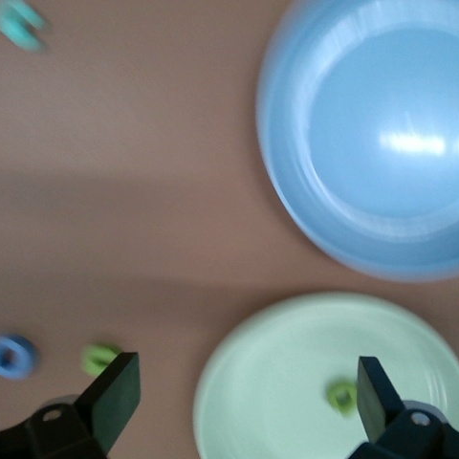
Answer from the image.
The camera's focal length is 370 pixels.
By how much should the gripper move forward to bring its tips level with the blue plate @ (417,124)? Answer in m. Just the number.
0.089

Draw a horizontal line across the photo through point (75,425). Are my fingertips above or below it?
above

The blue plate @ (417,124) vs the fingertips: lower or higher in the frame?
higher

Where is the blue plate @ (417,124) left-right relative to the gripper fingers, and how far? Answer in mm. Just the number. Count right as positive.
105

